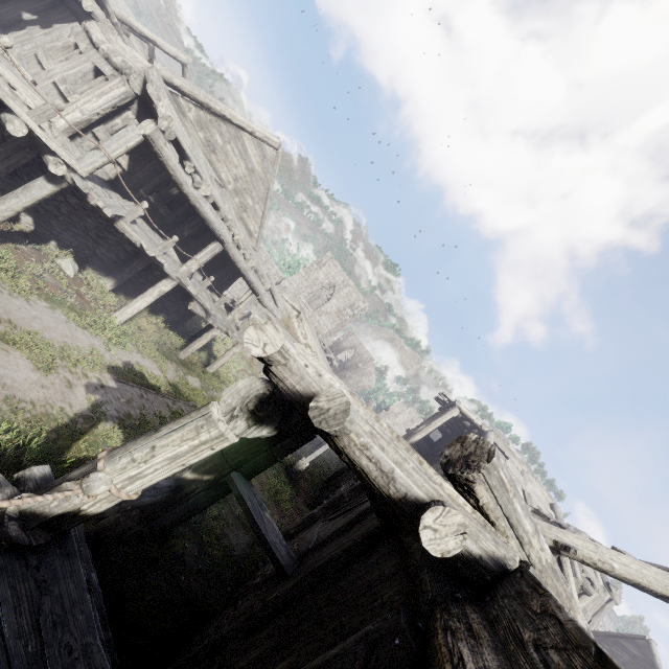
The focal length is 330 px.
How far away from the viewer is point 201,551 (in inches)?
324

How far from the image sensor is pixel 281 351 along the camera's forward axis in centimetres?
268

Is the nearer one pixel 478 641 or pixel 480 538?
pixel 478 641

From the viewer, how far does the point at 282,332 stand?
2.65m

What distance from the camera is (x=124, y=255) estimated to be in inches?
501

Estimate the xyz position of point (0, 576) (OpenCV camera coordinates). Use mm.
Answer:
(-2399, 1738, 2402)

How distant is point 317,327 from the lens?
93.3 ft

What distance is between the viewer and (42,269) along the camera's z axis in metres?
9.61

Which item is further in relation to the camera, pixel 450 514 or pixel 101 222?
pixel 101 222

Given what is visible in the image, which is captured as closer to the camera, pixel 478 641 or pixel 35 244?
pixel 478 641

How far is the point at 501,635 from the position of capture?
1787 mm

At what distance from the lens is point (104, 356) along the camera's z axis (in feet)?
31.0

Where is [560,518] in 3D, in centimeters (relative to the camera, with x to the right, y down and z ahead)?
(1096, 894, 1620)

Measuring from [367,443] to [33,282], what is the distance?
1082 cm

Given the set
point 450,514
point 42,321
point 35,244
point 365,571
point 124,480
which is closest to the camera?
point 450,514

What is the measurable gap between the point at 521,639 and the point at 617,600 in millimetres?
22822

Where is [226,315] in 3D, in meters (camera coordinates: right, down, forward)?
(-5.31, -0.95, 16.41)

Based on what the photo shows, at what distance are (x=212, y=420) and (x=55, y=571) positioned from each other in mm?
1733

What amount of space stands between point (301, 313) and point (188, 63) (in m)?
21.0

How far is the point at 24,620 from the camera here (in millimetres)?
2373

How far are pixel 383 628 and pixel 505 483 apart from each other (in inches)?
53.6

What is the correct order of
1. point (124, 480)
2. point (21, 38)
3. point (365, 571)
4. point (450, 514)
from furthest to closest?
point (21, 38)
point (365, 571)
point (124, 480)
point (450, 514)

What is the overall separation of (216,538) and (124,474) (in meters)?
7.83
